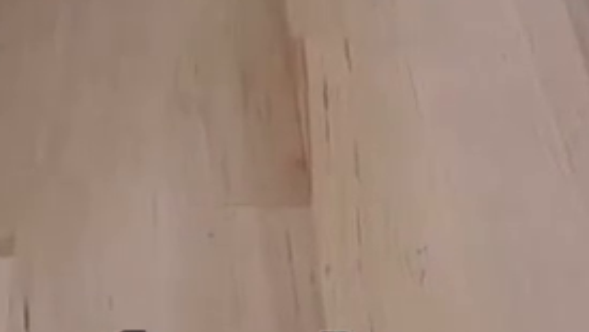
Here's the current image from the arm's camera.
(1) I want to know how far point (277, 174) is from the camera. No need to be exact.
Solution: 0.23 metres
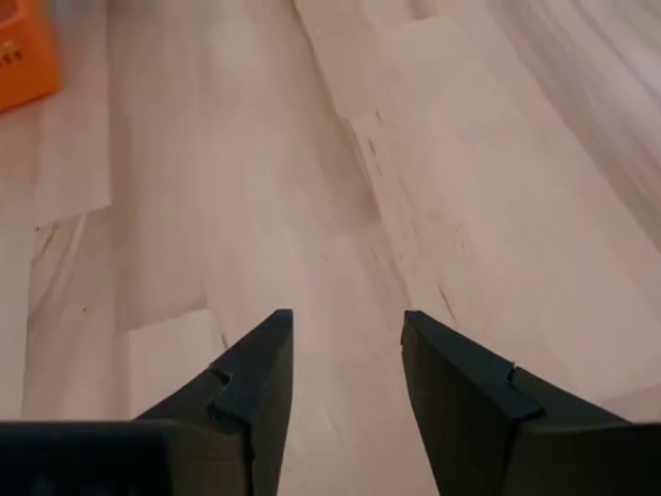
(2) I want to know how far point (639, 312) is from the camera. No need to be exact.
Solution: 0.19 metres
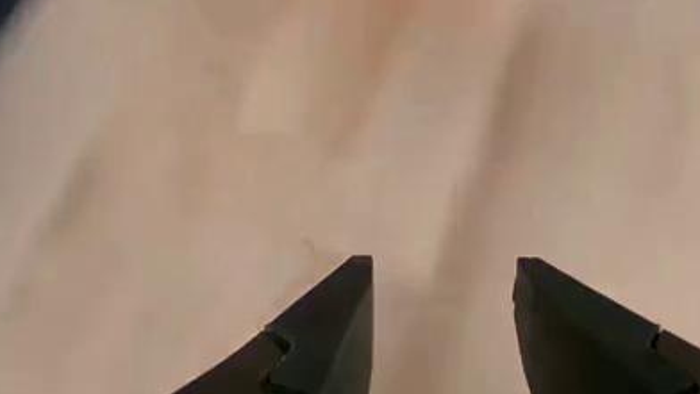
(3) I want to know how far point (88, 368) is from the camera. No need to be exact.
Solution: 0.20 metres
